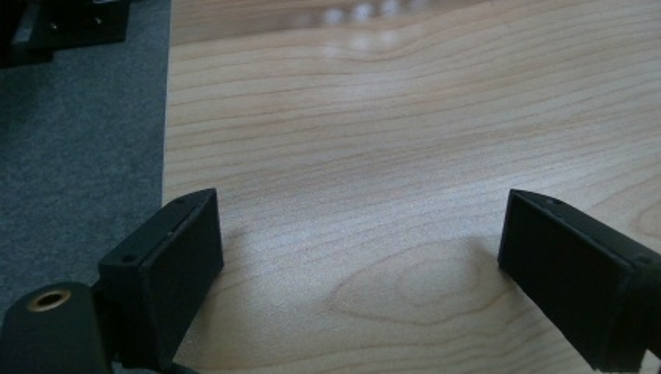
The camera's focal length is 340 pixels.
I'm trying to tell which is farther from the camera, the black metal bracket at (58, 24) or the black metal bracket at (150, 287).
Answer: The black metal bracket at (58, 24)
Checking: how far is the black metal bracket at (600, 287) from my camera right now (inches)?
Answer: About 2.7 inches
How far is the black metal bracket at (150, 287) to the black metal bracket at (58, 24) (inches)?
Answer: About 55.8 inches
